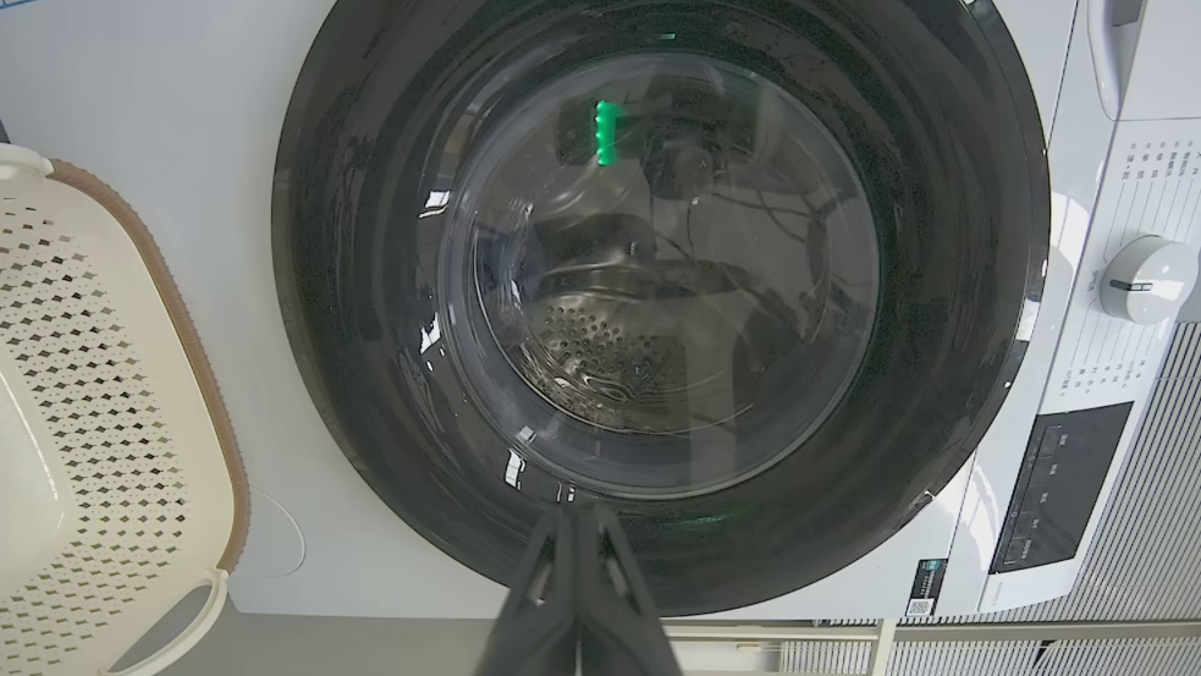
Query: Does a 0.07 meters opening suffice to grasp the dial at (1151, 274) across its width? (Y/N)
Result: Y.
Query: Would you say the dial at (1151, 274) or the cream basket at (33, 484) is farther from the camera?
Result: cream basket
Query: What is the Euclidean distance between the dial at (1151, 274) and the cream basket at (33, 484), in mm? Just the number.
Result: 729
